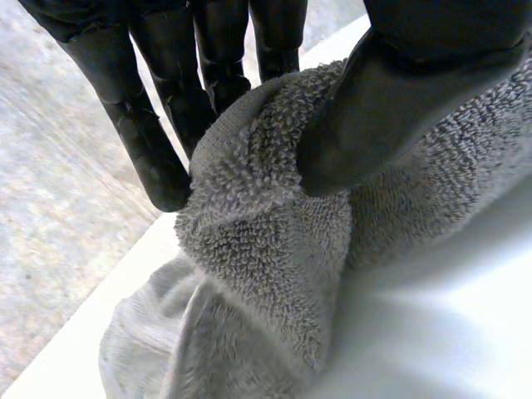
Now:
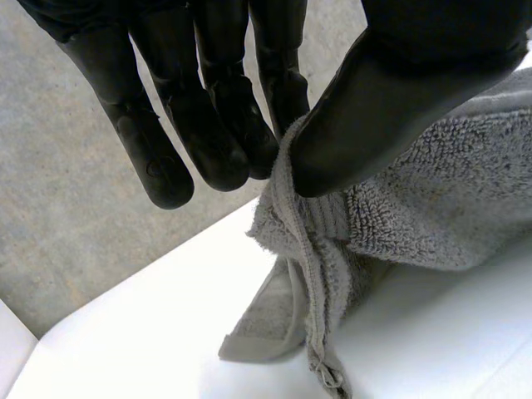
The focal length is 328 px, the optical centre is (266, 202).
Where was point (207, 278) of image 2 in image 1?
[62, 387]
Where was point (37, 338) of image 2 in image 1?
out of view
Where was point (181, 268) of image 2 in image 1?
[41, 380]
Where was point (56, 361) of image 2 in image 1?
out of view
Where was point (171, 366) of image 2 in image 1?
out of view
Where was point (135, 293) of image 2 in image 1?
out of view
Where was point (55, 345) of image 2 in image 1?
out of view
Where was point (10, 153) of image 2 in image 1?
out of view
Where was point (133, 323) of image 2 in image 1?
out of view
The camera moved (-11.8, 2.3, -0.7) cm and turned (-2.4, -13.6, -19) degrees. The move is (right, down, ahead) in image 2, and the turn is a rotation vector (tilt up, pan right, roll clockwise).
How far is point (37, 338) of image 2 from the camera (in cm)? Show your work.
In image 1: out of view, so can't triangulate
Depth ≈ 55.7 cm
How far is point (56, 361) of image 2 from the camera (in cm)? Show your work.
In image 1: out of view, so can't triangulate
Depth ≈ 44.0 cm
